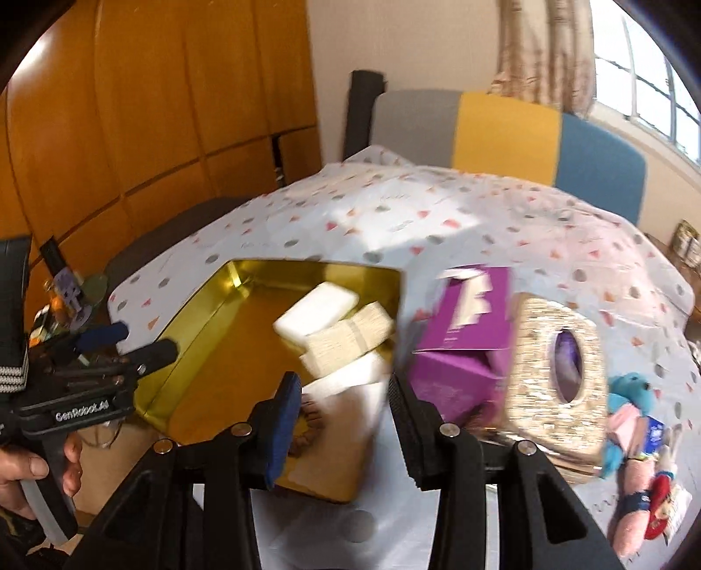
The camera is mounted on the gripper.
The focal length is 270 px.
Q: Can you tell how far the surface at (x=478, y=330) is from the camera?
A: around 15.3 centimetres
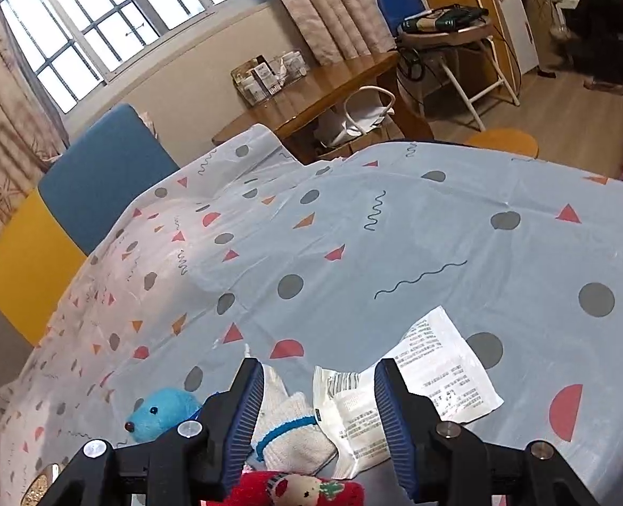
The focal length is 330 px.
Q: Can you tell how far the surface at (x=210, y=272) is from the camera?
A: around 43.5 centimetres
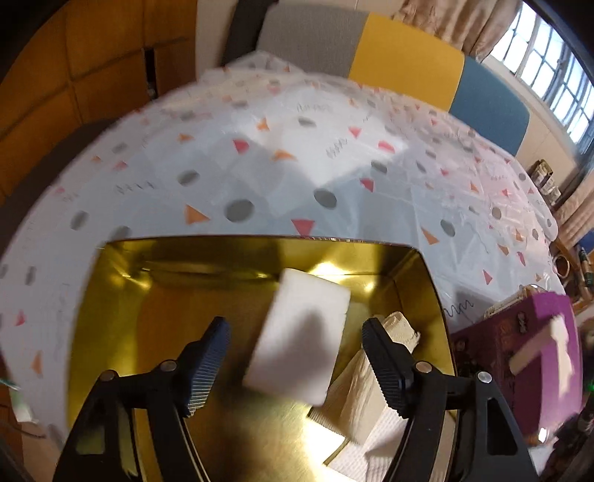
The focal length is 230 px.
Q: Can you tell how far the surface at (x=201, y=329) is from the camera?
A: around 16.6 centimetres
